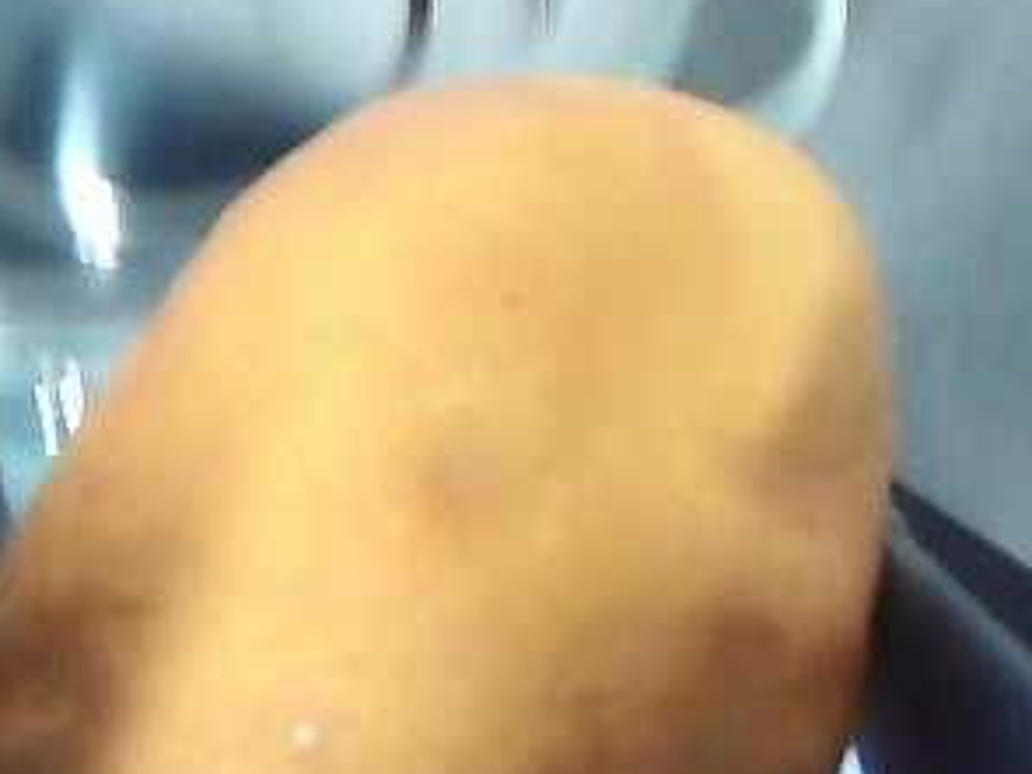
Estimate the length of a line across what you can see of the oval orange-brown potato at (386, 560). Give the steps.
Actual span ≈ 6.1 cm
Opposite edges: (1, 560), (876, 560)
Span in pixels = 876 - 1 = 875 px
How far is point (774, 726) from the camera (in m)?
0.099
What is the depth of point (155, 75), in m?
0.391
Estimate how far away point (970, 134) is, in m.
0.418
